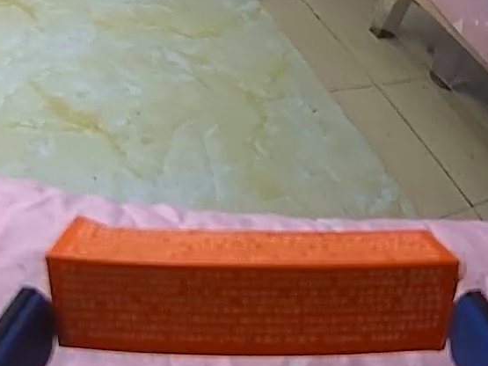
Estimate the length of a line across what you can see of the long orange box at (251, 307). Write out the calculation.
Real span ≈ 2.7 cm
Endpoints: (250, 356), (254, 230)
Span in pixels = sqrt((254 - 250)^2 + (356 - 230)^2) = 126 px
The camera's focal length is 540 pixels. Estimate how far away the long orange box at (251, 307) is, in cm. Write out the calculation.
Depth = focal length * real span / span in pixels = 540 * 2.7 / 126 = 11.6 cm
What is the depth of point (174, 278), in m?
0.10
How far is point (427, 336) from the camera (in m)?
0.11
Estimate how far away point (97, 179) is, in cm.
116.5
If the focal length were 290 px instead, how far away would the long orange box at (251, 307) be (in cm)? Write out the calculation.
Depth = focal length * real span / span in pixels = 290 * 2.7 / 126 = 6.2 cm
